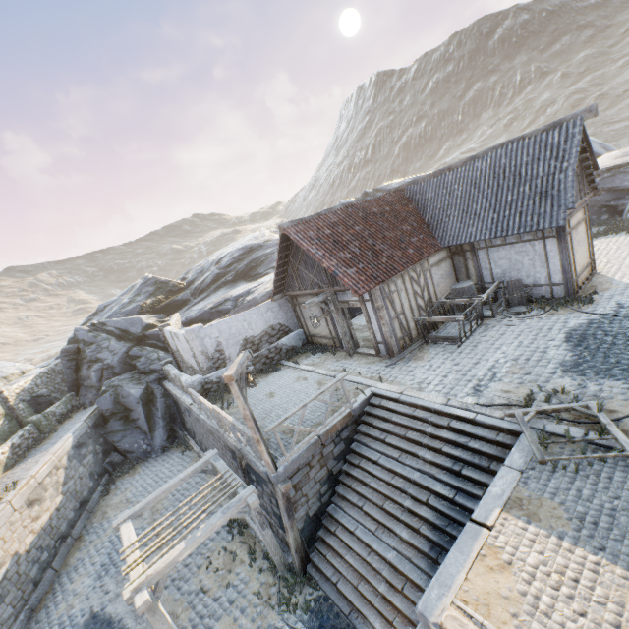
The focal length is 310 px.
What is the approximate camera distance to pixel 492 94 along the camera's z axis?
7656 cm

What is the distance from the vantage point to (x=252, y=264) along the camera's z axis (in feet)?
93.5

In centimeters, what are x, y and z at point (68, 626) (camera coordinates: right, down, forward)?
(-769, 975, 983)

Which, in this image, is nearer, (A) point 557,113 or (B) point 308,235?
(B) point 308,235

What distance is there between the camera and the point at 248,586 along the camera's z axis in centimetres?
909

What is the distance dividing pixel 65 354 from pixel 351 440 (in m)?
20.7

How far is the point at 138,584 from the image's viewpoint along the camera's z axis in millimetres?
6730

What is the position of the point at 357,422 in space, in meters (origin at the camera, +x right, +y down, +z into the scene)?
(1.36, 3.42, 10.01)

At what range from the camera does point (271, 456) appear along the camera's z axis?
8195 mm

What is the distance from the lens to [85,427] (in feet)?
55.8

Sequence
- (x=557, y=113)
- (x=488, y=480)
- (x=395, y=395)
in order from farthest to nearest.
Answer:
(x=557, y=113) → (x=395, y=395) → (x=488, y=480)

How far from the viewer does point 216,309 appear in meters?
22.8

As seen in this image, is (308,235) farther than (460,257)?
No

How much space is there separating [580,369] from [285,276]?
1097cm

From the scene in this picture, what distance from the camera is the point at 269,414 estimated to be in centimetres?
1120

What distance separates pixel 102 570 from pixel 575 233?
2116cm

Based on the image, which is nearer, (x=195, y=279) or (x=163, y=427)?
(x=163, y=427)

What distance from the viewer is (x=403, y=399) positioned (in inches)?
365

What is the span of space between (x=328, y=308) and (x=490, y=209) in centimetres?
730

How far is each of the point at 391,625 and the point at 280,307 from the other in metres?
12.1

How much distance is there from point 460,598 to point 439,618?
0.41 meters

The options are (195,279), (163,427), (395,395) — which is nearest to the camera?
(395,395)

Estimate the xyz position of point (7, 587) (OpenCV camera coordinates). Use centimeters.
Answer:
(-1016, 902, 1041)
